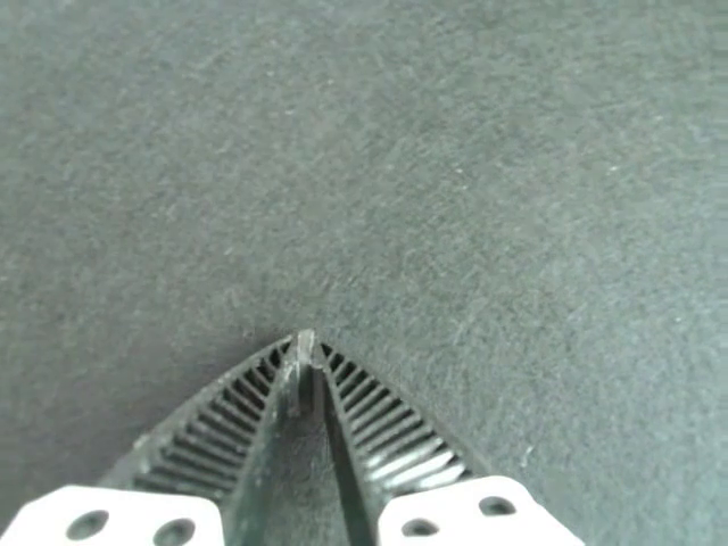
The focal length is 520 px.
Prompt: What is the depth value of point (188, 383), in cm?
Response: 13.8 centimetres.

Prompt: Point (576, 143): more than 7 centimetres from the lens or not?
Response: Yes.

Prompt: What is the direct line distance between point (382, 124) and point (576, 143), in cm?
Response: 6.2 centimetres.

